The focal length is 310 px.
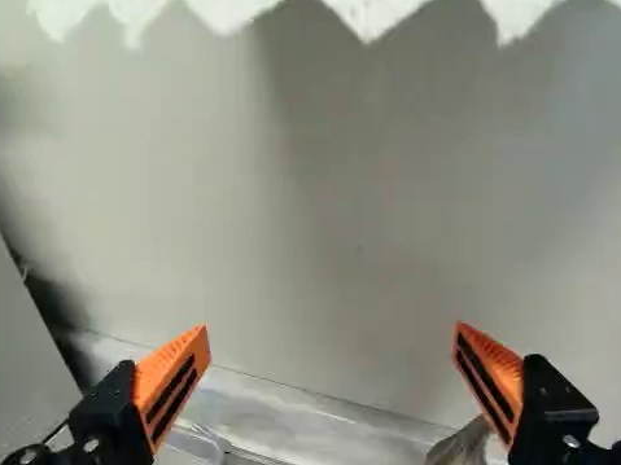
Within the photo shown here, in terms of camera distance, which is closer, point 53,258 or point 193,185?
point 193,185

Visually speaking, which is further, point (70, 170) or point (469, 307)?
point (70, 170)

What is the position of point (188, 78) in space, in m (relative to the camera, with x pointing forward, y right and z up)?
(0.281, -0.103, 0.130)

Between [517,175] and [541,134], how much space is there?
0.030m

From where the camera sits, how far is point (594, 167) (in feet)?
0.668

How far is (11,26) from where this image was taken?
325mm

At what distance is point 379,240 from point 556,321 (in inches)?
6.59

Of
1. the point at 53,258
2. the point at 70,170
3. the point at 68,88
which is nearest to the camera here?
the point at 68,88

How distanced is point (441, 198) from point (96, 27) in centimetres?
33.2

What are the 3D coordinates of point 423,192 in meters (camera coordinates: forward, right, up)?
(0.248, 0.091, 0.032)

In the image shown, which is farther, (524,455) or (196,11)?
(196,11)

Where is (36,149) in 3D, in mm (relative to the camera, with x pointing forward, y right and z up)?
(377, -313, 94)

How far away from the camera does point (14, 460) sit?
96mm

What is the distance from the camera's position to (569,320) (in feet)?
0.797

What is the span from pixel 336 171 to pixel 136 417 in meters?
0.213

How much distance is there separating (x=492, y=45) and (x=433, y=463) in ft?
0.968

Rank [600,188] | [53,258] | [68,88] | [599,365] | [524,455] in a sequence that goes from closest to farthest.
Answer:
[524,455] → [600,188] → [599,365] → [68,88] → [53,258]

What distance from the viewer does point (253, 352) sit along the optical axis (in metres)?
0.387

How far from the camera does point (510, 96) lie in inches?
8.16

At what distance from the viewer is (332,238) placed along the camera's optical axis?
29.1 cm

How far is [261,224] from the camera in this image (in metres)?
0.312

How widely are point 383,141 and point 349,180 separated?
0.135ft

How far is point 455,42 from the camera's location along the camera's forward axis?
0.682ft
